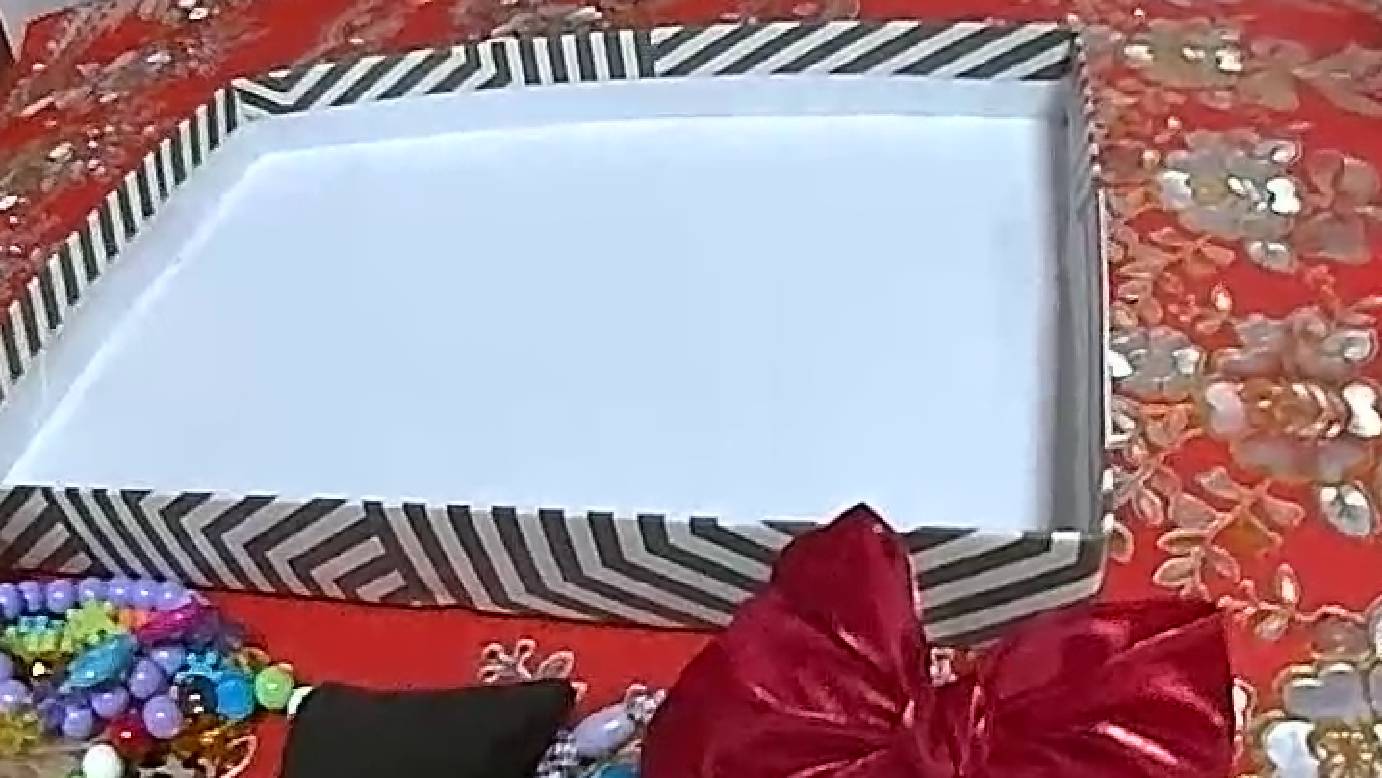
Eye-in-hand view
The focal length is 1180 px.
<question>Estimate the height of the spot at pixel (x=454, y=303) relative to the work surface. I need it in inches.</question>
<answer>0.0</answer>
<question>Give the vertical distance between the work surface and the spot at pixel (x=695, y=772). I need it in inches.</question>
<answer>1.0</answer>
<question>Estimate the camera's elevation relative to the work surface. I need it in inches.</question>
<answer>7.7</answer>
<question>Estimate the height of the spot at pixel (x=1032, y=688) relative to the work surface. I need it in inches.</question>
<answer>1.1</answer>
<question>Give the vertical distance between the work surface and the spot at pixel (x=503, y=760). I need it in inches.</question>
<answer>1.0</answer>
